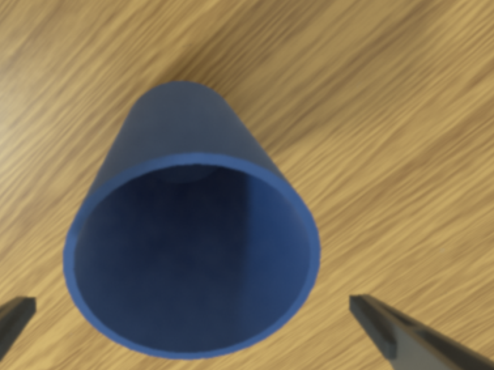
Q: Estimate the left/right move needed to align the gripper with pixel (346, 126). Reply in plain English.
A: The left-right offset of pixel (346, 126) with respect to the end effector is 7.1 centimetres right.
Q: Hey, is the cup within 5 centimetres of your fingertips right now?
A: Nope
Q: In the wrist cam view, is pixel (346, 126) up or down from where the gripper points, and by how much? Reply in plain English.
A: In gripper coordinates, the vertical delta from the gripper's pointing axis to pixel (346, 126) is 3.6 centimetres up.
